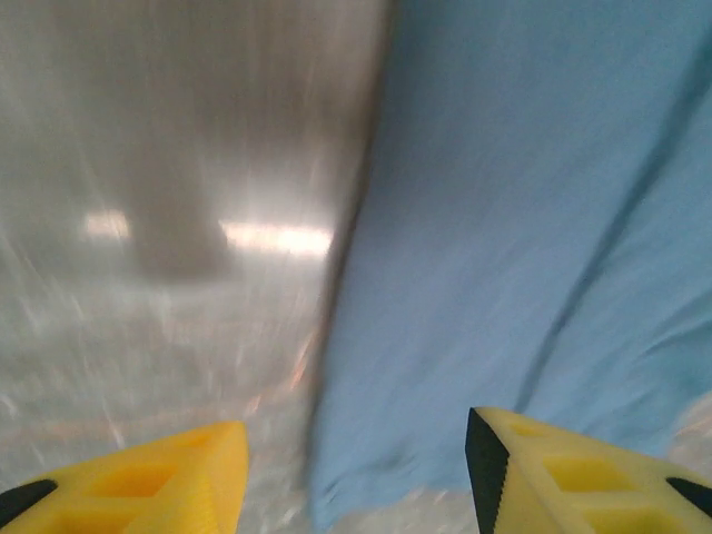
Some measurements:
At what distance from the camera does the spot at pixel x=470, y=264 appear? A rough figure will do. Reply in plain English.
The camera is separated from the spot at pixel x=470, y=264 by 14 cm.
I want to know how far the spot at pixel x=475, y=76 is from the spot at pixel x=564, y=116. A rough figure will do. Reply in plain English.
The actual distance between the spot at pixel x=475, y=76 and the spot at pixel x=564, y=116 is close to 3 cm.
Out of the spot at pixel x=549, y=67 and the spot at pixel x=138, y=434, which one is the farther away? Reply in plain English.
Comparing the spot at pixel x=138, y=434 and the spot at pixel x=549, y=67, the more distant object is the spot at pixel x=138, y=434.
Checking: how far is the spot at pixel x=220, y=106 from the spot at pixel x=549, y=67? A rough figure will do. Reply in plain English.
Measured in 3D, the distance from the spot at pixel x=220, y=106 to the spot at pixel x=549, y=67 is 8 cm.
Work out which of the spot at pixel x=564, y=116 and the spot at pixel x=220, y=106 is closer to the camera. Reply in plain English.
Of the spot at pixel x=564, y=116 and the spot at pixel x=220, y=106, the lower depth value goes to the spot at pixel x=220, y=106.
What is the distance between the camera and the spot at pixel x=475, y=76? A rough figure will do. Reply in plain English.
The estimated depth of the spot at pixel x=475, y=76 from the camera is 11 cm.
